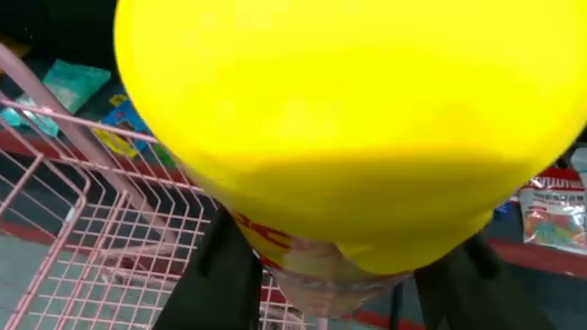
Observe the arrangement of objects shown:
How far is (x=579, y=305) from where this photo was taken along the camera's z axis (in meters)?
0.980

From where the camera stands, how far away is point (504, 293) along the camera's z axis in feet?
0.233

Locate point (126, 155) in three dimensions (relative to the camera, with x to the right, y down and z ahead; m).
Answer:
(-0.293, -0.016, 0.644)

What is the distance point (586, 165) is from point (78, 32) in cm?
114.5

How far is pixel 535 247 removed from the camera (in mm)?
639

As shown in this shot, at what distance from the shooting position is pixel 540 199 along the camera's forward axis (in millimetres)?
667

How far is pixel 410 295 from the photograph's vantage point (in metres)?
0.971

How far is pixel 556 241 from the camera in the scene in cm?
63.7

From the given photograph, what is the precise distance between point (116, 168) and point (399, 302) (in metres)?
0.781

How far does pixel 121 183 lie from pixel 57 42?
0.551m

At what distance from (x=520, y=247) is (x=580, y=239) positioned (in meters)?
0.114

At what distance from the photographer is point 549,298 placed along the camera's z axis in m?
0.986

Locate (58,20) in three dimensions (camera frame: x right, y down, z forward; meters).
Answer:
(-0.534, -0.328, 0.853)

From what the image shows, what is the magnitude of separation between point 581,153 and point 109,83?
3.377ft

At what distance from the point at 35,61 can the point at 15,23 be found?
0.098 metres

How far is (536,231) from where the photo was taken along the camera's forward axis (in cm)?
64.9

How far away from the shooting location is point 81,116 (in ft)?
2.563

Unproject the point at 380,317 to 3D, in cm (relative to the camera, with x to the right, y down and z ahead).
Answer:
(23.3, 40.7, 93.3)
